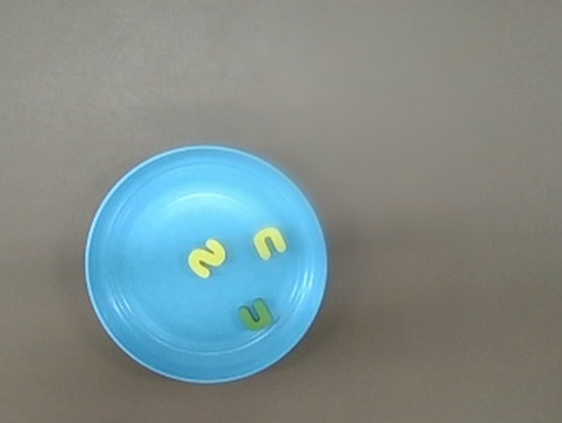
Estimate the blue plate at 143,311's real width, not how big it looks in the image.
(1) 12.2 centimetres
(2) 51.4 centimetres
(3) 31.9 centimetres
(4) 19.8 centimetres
(4)
